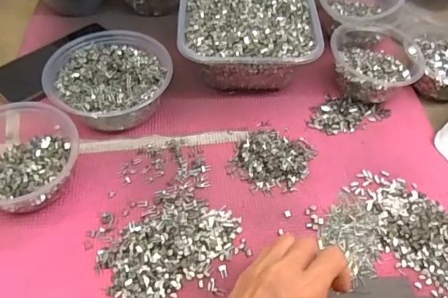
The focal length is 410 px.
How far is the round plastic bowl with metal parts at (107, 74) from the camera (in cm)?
49.0
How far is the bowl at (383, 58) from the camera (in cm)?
54.6
